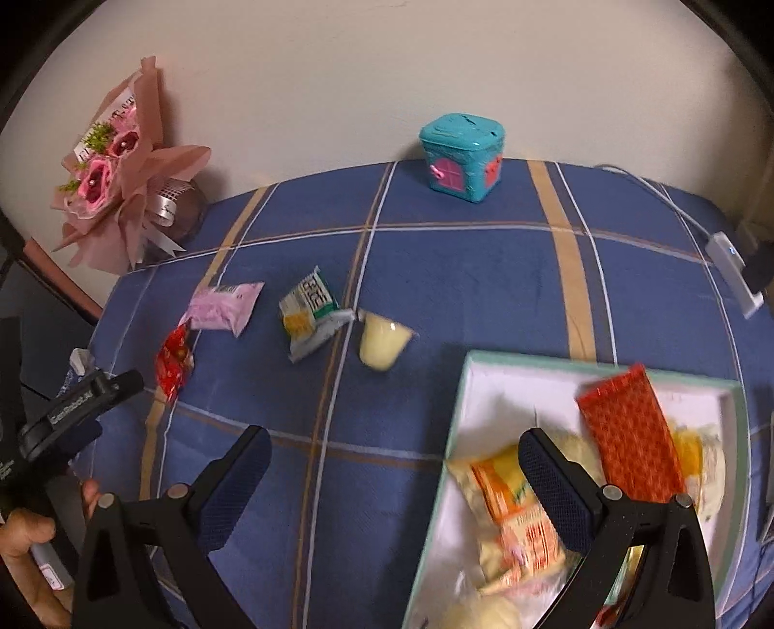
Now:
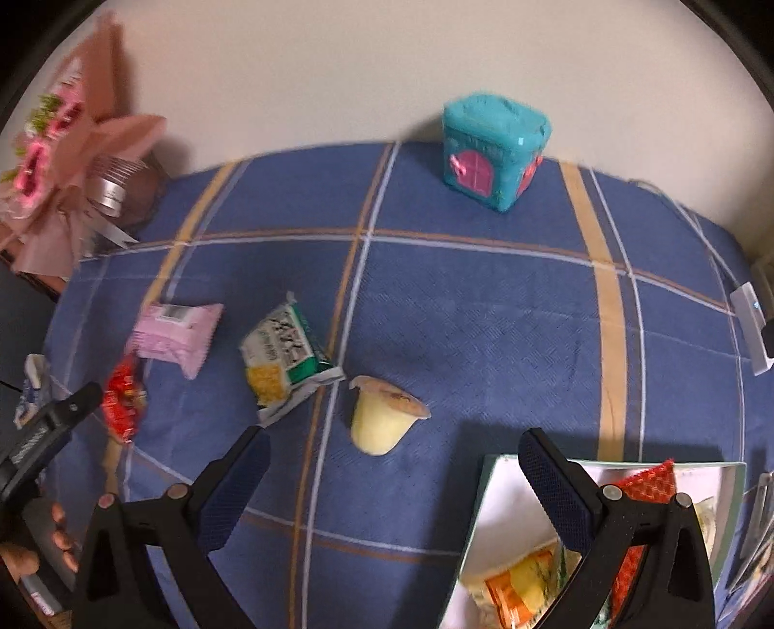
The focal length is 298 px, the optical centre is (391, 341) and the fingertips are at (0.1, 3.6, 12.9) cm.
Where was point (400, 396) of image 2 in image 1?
[397, 323]
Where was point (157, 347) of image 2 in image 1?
[209, 314]
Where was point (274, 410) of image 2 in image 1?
[302, 341]
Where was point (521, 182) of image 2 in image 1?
[486, 176]
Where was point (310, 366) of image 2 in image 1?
[330, 309]
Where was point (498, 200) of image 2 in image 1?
[470, 193]
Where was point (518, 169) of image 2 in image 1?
[478, 164]
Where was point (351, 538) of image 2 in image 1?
[359, 446]
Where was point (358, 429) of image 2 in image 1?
[365, 347]
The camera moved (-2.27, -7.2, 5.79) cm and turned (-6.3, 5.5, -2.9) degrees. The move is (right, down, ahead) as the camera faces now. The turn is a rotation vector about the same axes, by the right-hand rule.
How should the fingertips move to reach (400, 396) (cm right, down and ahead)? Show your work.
Same point in image 1: (397, 323)
Lens distortion: small
Corrected for the turn = (397, 323) rotated by (6.3, -5.5, 2.9) degrees = (370, 289)
Parallax in y = 289 - 396 = -107 px
Pixels from centre = 289 - 341 = -52 px
Depth = (focal length * move down - pixels from centre * move ahead) / parallax = (298 * (-7.2) - (-52) * 5.79) / (-107) = (-2145.6 - (-301.08)) / (-107) = -1844.52 / (-107) = 17.2 cm
Right of the camera = (x - centre x) * depth / focal length = (400 - 391) * 17.2 / 298 = 0.5 cm
Down from the camera = (y - centre y) * depth / focal length = (396 - 341) * 17.2 / 298 = 3.2 cm
Offset = (right, down, depth) - fingertips = (0.5, 3.2, 17.2) - (0.1, 3.6, 12.9) = (0.4, -0.4, 4.3) cm
Is that point where the fingertips would close? no
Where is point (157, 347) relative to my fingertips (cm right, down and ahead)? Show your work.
Same point in image 1: (209, 314)
Lens distortion: too large to triangulate
Estimated depth: about 18.7 cm
Right of the camera: about -19.0 cm
Down from the camera: about 0.5 cm
Offset = (right, down, depth) - fingertips = (-19.0, 0.5, 18.7) - (0.1, 3.6, 12.9) = (-19.1, -3.1, 5.8) cm
Is that point where the fingertips would close? no
